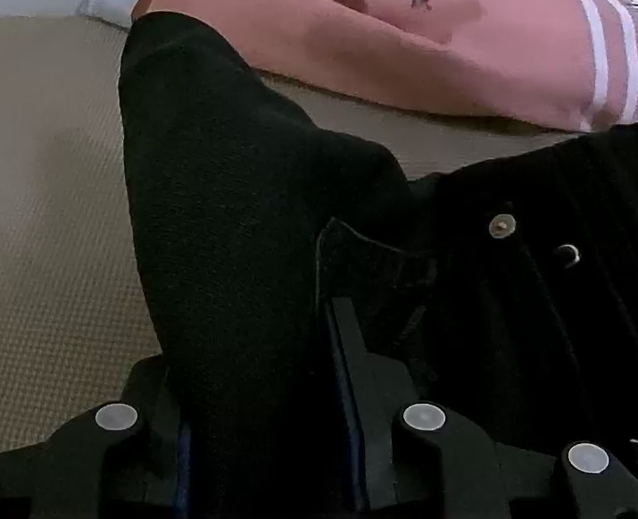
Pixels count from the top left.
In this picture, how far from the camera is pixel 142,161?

Estimated at 114 mm.

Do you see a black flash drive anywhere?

no

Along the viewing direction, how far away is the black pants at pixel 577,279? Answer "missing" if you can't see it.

Maybe 163 mm.

